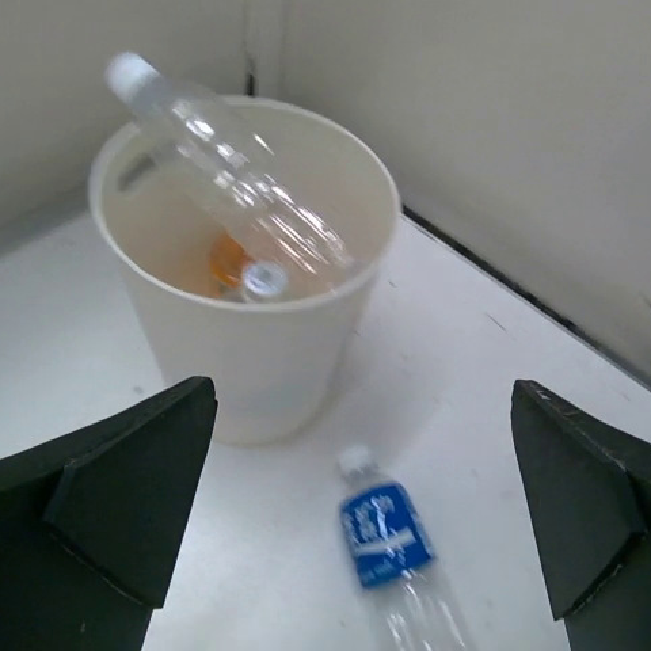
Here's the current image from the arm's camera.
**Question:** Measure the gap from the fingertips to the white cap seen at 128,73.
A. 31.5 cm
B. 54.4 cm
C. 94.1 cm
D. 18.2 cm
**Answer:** A

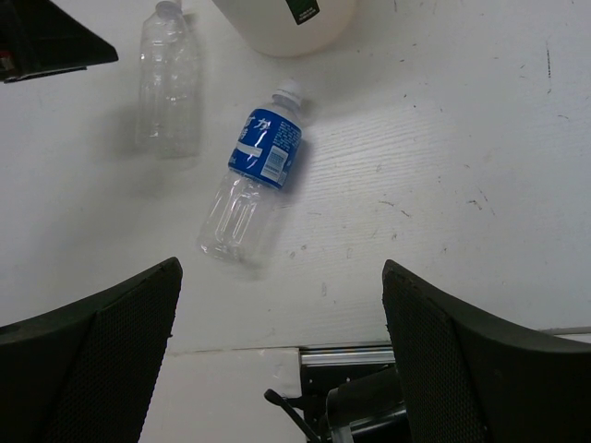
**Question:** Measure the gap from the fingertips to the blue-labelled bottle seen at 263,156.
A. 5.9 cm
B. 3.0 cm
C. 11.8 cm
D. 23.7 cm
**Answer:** D

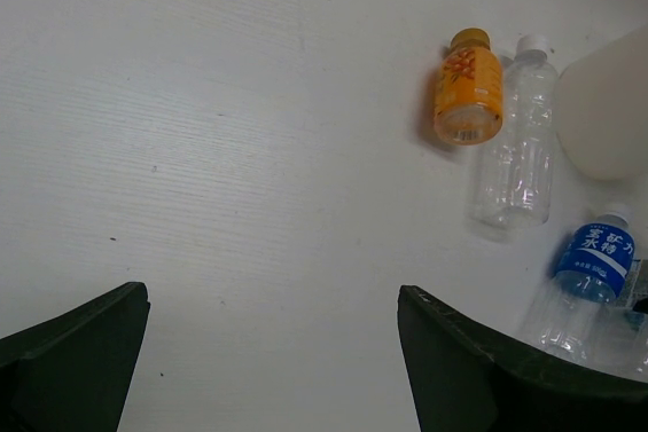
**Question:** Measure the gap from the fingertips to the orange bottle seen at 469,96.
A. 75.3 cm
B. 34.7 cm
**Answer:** B

